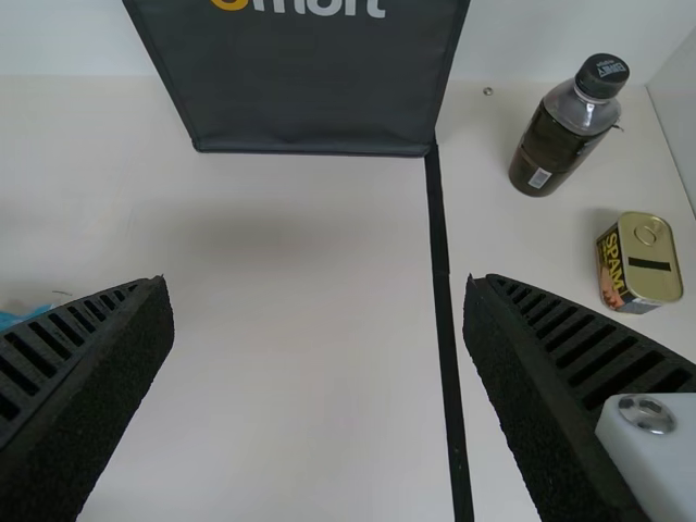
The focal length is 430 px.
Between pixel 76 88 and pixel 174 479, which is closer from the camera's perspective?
pixel 174 479

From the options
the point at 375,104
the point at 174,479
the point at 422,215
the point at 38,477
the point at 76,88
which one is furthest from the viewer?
the point at 76,88

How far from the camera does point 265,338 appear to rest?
43.9 centimetres

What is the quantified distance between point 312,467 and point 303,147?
0.359 meters

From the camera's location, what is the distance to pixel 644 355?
75mm

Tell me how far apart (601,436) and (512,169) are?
498 mm

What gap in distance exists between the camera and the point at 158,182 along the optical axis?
51.9cm

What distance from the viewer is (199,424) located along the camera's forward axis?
1.322 ft

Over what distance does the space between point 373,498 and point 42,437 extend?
14.64 inches

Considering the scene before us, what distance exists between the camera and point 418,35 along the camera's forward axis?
1.282 ft

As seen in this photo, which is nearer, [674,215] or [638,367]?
[638,367]

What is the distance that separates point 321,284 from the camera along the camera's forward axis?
46.6cm

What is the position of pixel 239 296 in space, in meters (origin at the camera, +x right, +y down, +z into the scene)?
(-0.117, 0.038, 0.458)

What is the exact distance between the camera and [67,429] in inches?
2.75

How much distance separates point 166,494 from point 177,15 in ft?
1.403

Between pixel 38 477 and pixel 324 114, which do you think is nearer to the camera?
pixel 38 477

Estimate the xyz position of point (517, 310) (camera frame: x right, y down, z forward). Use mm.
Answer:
(37, 11, 95)

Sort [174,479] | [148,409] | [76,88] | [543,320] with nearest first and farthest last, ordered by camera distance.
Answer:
1. [543,320]
2. [174,479]
3. [148,409]
4. [76,88]

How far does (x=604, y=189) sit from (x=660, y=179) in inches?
3.12

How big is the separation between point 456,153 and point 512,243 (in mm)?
137

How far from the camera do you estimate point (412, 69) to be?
0.425 metres

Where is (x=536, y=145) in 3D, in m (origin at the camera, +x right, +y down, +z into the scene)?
(0.202, -0.124, 0.456)

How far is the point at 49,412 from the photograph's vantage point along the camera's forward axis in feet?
0.222
